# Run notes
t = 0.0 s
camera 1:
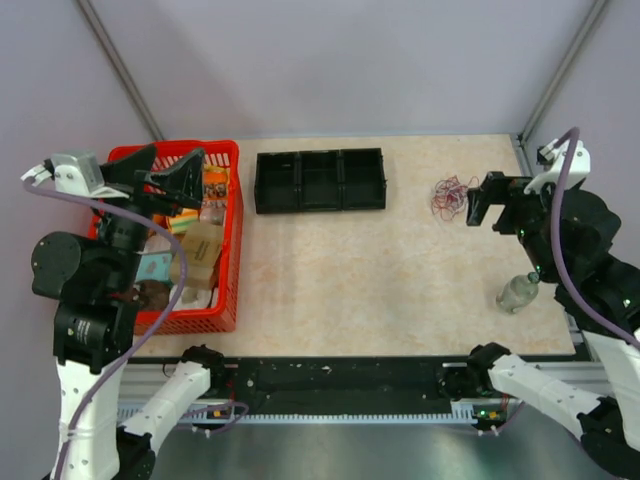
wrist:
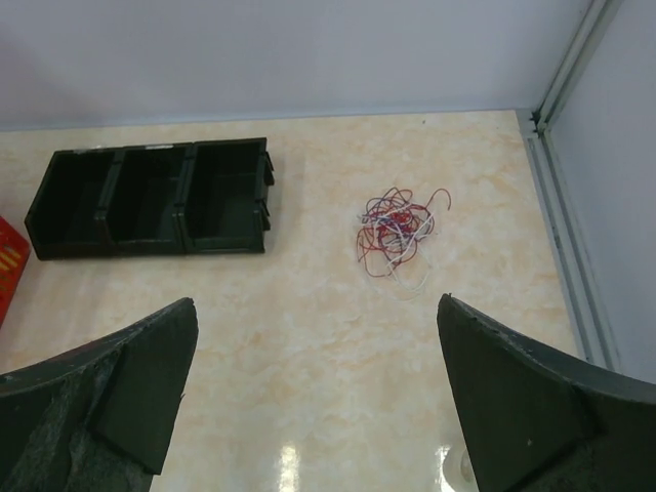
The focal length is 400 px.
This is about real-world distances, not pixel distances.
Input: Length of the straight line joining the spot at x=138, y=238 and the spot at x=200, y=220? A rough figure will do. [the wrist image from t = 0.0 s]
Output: about 4 in
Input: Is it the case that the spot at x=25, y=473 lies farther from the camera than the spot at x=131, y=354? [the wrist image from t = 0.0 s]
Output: no
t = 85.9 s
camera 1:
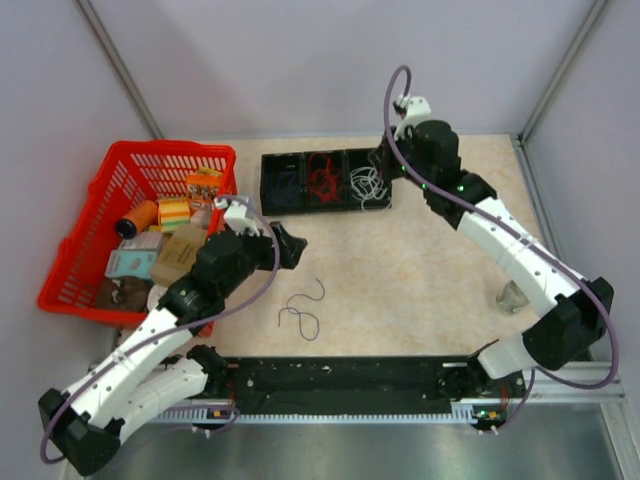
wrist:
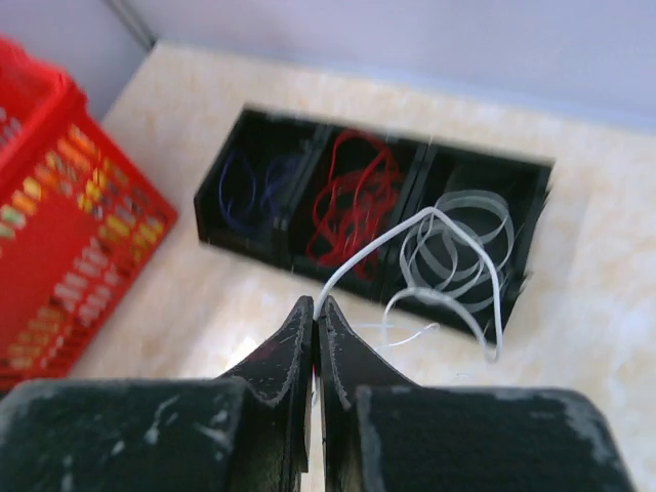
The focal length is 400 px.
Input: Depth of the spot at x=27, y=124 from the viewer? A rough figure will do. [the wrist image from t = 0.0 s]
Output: about 32 in
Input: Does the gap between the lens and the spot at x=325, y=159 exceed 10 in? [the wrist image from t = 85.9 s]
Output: yes
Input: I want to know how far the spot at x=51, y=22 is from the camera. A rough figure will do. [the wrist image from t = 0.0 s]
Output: about 25 in
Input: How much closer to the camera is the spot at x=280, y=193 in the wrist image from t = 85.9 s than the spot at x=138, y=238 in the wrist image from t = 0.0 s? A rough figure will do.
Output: 5 in
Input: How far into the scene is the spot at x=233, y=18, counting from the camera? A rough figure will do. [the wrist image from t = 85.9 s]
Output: about 24 in
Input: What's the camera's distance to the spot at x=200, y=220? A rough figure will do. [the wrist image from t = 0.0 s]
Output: about 25 in
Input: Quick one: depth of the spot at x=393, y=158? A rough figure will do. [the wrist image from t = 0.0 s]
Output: about 27 in
